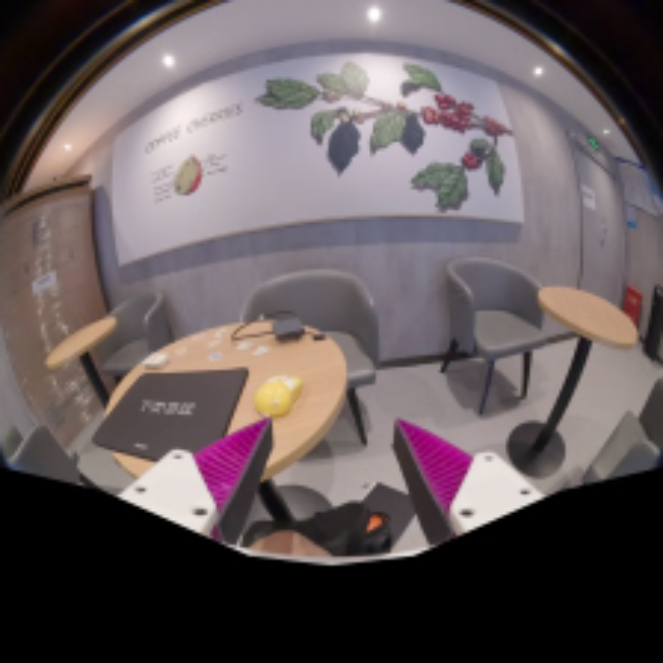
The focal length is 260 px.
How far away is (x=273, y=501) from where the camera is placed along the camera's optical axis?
24.65 inches

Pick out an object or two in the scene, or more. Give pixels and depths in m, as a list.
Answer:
- round wooden table [312,362]: 0.515 m
- leaf mural [386,119]: 1.072 m
- black mouse [288,330]: 0.600 m

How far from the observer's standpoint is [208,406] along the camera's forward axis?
39.7 cm

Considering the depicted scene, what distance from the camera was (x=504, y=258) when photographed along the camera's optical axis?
147.1 centimetres

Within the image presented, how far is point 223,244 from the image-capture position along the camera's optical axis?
1457 millimetres

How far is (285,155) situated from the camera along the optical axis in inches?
47.08

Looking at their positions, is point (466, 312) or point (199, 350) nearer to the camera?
point (199, 350)

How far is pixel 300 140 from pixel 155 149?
1044 mm

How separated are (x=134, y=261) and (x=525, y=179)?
2.937m

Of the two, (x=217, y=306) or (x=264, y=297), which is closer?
(x=264, y=297)

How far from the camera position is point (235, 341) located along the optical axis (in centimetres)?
63.6

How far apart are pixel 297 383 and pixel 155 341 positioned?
4.736 ft

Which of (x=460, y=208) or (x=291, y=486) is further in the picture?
(x=460, y=208)

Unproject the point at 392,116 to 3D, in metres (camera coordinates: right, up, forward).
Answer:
(0.344, 1.221, 1.060)

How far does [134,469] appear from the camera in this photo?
25.2 centimetres

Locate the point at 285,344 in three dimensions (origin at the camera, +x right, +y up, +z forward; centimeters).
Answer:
(-10.8, -3.3, 60.1)

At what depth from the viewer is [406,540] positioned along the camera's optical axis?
714mm

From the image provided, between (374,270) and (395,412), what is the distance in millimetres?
864
